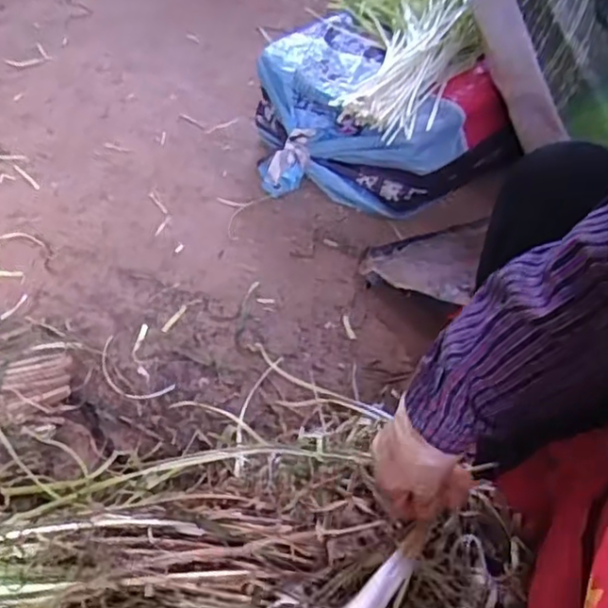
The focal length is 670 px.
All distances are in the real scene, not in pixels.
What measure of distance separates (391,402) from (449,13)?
74.4cm

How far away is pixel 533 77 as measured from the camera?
3.325ft

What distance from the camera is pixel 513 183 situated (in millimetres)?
574

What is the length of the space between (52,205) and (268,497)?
2.151 ft

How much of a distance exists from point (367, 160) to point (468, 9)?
344 millimetres

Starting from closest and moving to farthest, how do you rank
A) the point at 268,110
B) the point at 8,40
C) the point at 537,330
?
the point at 537,330
the point at 268,110
the point at 8,40

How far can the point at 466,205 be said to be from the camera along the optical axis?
1.190 meters

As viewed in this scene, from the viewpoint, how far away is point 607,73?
3.330 ft

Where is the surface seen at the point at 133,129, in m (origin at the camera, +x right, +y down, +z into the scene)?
(-0.316, -0.323, 1.228)

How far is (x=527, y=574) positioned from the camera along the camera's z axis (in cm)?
55.0

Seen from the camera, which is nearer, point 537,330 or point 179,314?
point 537,330

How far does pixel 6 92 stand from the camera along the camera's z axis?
1.268 meters

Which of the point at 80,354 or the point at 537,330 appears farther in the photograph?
the point at 80,354

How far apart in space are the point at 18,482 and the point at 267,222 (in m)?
0.552

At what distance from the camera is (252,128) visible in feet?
4.066

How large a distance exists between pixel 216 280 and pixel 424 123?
396mm

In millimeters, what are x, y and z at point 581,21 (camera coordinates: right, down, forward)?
(410, -420, 1004)

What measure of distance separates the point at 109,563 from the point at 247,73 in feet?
3.710

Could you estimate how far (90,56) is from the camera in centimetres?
142.2

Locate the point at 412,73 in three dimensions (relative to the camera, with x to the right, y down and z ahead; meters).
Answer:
(0.173, -0.371, 1.078)

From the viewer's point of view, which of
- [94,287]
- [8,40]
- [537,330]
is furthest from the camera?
[8,40]

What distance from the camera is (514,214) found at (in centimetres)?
59.3

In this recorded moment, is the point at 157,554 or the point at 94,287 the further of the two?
the point at 94,287
